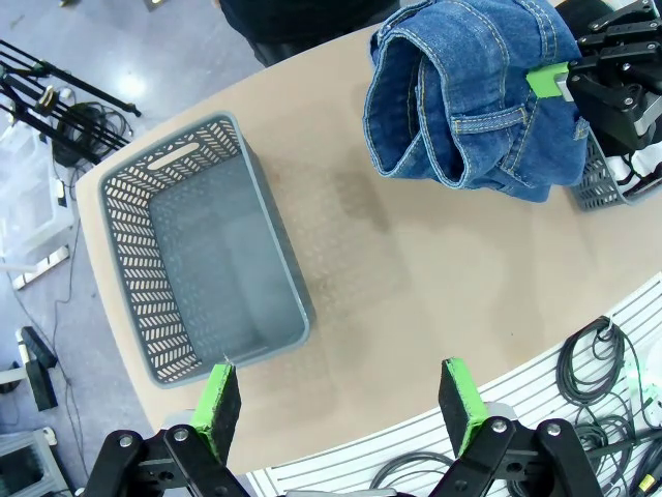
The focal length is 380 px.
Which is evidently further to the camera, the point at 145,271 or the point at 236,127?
the point at 145,271

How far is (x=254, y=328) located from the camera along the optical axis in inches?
21.02

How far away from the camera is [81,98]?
1641mm

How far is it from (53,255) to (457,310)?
1.85 metres

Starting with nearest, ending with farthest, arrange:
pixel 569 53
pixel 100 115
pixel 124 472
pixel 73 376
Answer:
pixel 124 472 → pixel 569 53 → pixel 73 376 → pixel 100 115

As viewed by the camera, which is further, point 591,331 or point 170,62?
point 170,62

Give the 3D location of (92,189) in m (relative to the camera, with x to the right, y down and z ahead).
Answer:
(-0.436, -0.111, 0.587)

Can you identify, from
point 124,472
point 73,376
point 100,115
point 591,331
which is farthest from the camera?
point 100,115

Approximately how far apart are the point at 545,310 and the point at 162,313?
0.57 metres

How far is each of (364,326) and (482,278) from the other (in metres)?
0.18

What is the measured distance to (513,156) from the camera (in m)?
0.25

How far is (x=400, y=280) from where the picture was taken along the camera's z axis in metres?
0.52

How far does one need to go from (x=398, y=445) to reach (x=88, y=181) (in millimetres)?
767

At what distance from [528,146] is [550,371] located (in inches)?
22.13

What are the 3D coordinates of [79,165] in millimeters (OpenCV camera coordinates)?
(-1265, -431, 1560)

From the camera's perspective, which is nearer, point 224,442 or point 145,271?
point 224,442

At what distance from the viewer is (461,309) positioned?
0.51m

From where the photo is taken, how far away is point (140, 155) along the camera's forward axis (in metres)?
0.45

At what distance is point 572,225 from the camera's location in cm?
49.9

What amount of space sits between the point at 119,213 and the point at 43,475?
1.89 meters

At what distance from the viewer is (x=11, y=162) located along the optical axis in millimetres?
1544

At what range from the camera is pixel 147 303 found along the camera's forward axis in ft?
1.55

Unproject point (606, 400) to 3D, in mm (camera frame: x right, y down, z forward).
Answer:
(587, 317, 591)
